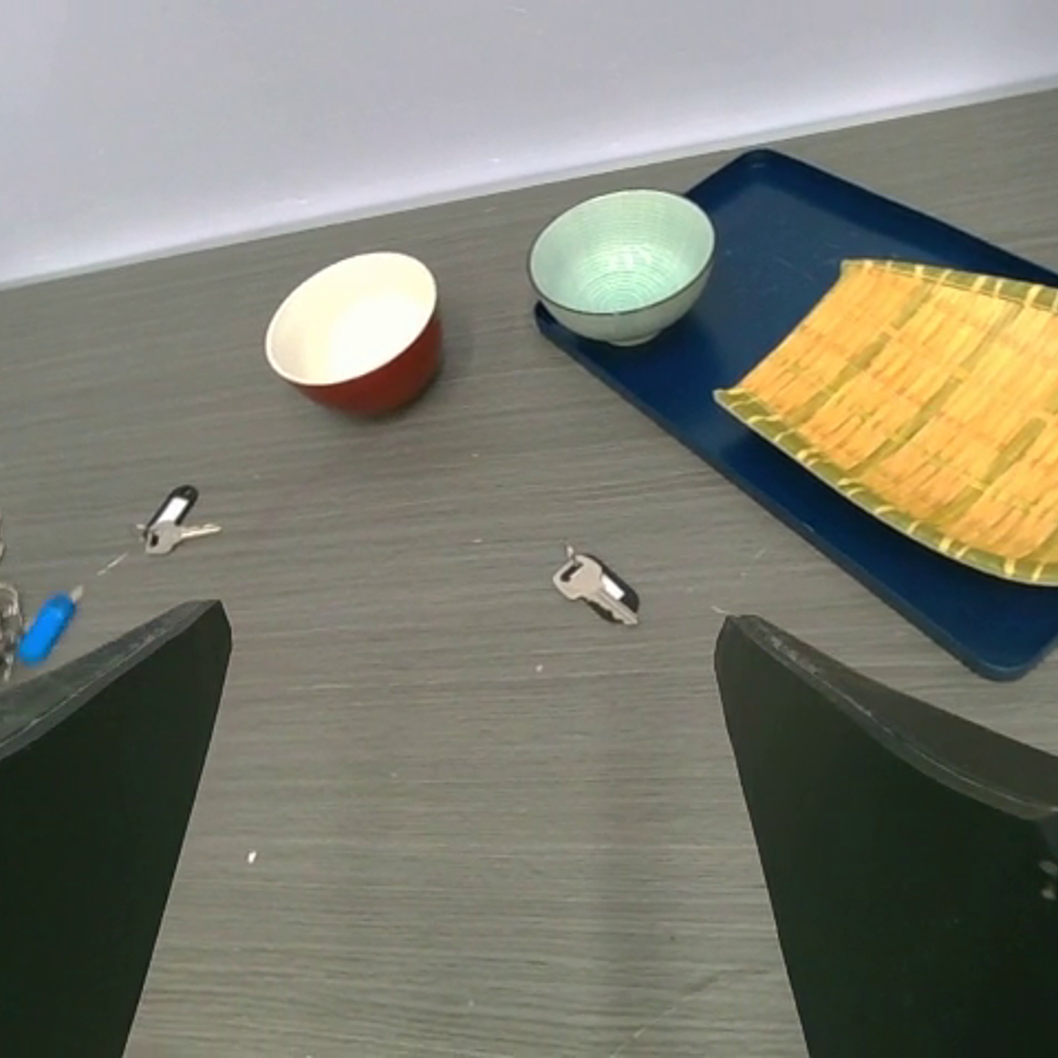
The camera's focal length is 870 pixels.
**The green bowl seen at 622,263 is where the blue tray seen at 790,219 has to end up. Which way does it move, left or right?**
left

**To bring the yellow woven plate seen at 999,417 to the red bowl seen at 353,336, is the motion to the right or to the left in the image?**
left

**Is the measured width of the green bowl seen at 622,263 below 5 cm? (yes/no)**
no

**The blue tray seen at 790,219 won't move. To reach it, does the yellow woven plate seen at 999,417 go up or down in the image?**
up

